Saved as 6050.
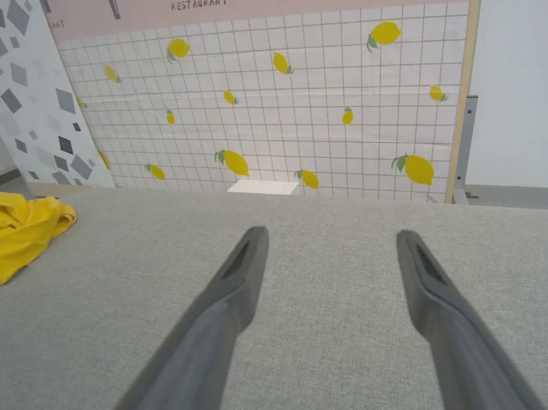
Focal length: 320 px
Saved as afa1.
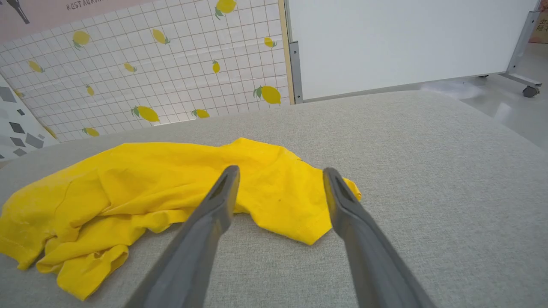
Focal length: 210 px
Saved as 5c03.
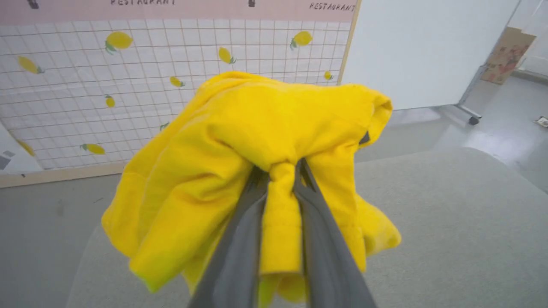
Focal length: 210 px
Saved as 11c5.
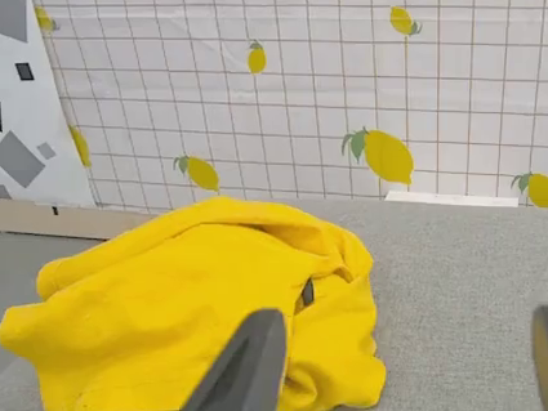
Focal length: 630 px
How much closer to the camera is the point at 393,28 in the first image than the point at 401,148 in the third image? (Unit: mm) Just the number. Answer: 498
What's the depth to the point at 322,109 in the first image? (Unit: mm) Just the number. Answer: 887
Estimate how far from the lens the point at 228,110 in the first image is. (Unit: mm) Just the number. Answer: 1000
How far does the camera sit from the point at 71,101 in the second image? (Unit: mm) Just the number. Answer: 921
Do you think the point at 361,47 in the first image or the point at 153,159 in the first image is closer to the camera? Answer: point at 361,47 in the first image
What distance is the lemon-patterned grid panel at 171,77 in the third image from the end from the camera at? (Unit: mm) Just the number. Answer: 873
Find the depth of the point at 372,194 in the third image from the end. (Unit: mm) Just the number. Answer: 218
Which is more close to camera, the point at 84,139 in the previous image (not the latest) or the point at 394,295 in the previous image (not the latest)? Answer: point at 394,295 in the previous image (not the latest)
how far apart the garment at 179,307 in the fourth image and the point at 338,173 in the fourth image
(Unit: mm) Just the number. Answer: 782
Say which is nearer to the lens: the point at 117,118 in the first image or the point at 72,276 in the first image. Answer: point at 72,276 in the first image
